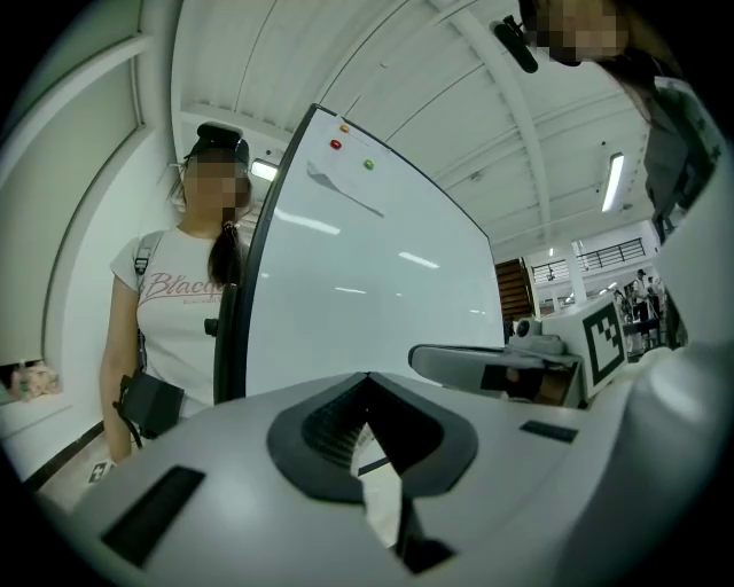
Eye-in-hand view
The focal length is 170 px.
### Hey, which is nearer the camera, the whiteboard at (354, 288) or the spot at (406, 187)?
the whiteboard at (354, 288)

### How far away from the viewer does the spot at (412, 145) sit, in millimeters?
1293 mm

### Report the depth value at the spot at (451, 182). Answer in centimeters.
162.7 cm

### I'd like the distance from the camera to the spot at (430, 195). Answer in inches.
22.4 in

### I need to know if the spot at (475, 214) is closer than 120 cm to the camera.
no

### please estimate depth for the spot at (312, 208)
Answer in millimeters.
284 mm

